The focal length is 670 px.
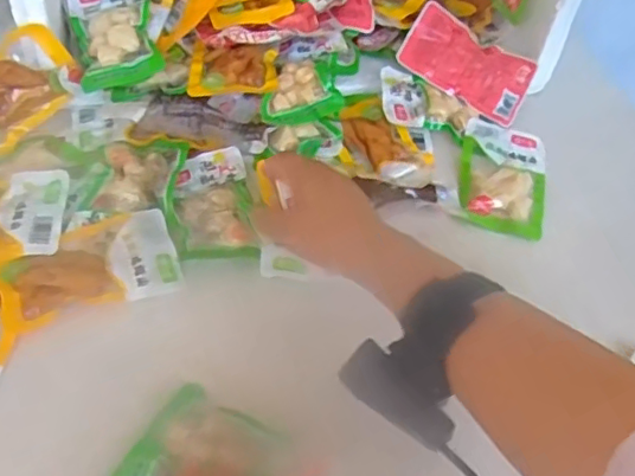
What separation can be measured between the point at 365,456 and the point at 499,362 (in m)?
0.12

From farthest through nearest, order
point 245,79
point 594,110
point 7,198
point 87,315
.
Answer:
1. point 594,110
2. point 245,79
3. point 7,198
4. point 87,315

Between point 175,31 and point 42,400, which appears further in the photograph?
point 175,31

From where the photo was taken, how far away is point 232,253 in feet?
1.76

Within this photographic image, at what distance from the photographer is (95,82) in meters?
0.60

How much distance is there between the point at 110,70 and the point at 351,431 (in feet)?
1.25

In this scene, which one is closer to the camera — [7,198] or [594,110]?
[7,198]

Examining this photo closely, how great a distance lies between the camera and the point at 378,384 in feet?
1.28

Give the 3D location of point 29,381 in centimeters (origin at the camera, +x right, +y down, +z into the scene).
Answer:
(-19.7, 9.9, 45.8)

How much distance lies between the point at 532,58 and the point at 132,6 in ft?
1.34

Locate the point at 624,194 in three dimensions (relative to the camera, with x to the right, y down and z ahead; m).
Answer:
(0.290, -0.041, 0.631)

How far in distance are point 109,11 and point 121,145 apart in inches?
5.11

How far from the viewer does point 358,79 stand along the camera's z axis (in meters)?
0.69

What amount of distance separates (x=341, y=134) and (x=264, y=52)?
4.45 inches

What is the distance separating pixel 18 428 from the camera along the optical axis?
0.44 meters

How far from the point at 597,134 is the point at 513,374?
0.41 metres

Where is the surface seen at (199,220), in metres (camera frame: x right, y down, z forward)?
(-0.097, -0.014, 0.552)

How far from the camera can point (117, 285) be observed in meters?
0.51

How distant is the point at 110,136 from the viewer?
2.021 feet

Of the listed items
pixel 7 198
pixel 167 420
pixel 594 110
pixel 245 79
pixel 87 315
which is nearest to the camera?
pixel 167 420

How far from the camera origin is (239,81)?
24.09 inches

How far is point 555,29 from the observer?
68.1 centimetres
